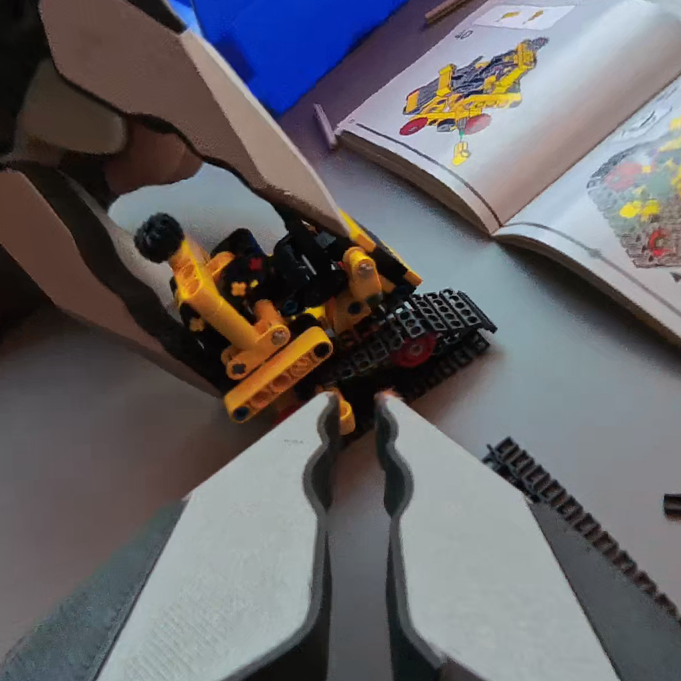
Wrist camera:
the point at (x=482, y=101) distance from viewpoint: 9.5 inches
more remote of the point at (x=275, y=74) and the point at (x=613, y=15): the point at (x=275, y=74)
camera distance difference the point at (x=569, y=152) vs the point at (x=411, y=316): 1.6 inches
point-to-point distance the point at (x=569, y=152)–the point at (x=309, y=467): 6.9 inches
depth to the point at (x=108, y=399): 10.3 inches
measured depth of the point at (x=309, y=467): 4.0 inches
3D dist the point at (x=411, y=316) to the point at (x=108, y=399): 6.4 inches
